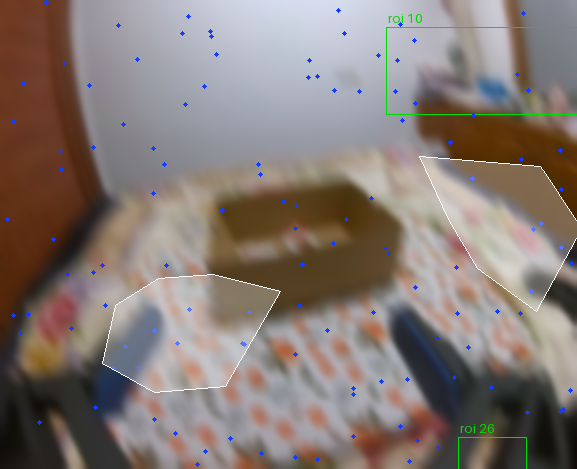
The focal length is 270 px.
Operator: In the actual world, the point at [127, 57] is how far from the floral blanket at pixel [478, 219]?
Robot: Around 2.196 m, point to point.
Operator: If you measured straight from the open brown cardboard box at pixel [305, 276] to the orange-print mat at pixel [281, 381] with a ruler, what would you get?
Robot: I'd say 0.163 m.
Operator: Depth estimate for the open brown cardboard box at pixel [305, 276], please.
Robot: Its depth is about 0.411 m.
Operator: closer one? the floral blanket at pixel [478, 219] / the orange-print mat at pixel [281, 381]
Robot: The closer one is the orange-print mat.
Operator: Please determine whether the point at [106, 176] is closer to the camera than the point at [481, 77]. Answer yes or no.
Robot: no
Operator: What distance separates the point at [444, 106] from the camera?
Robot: The point at [444, 106] sits about 1.537 m away.
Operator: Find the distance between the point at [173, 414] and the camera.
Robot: The point at [173, 414] sits about 0.278 m away.
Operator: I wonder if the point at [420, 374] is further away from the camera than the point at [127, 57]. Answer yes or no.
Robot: no
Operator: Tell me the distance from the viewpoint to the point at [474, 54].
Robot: 1.287 m.
